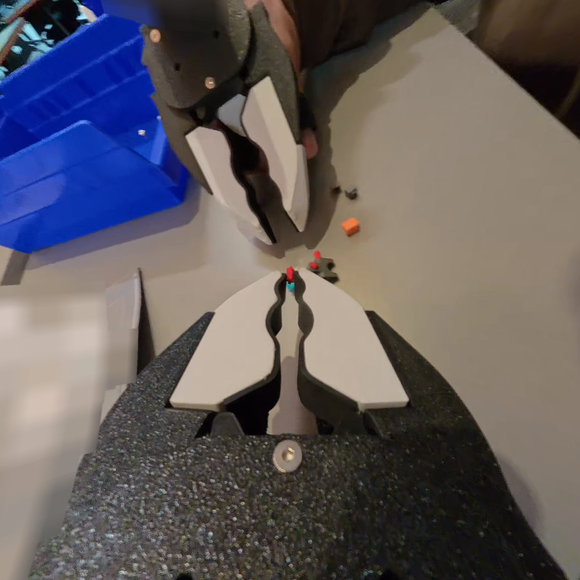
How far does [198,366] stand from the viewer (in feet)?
0.241

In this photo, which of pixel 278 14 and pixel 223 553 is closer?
pixel 223 553

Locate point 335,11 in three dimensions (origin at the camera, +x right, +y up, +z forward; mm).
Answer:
(39, 240, 210)

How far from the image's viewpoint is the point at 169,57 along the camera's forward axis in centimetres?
14.9

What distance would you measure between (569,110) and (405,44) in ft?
0.545

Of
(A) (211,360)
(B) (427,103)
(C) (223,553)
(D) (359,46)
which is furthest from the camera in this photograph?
(D) (359,46)

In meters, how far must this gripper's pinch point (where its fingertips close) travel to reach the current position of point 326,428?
0.096

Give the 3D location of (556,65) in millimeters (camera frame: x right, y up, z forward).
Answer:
(181, 153, 166)

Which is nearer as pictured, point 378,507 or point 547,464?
point 378,507

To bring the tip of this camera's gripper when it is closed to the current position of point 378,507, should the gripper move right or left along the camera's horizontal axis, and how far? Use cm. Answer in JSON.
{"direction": "right", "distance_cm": 1.6}

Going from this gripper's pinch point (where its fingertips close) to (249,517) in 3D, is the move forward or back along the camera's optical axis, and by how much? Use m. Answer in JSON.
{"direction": "back", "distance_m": 0.102}

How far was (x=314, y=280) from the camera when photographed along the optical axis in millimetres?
114

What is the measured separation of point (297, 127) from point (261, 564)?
0.182 metres

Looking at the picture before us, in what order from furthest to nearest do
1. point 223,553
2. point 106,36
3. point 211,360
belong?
point 106,36
point 211,360
point 223,553

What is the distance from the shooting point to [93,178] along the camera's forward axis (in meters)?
0.224

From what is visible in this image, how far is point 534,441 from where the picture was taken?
0.116 m

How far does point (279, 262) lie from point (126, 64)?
339 mm

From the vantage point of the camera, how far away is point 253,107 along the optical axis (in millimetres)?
152

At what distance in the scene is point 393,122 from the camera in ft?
0.707

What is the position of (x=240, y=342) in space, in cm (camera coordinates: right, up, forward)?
(-1.7, -1.8, 8.2)

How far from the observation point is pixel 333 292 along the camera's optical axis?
0.107 metres

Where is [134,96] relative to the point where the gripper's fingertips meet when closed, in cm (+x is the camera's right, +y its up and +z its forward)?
(-21.1, 25.5, 18.8)

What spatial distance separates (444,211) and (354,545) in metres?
0.191

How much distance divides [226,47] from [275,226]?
0.116 meters

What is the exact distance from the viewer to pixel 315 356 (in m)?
0.077

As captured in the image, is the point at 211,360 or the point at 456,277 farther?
the point at 456,277

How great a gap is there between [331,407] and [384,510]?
27 mm
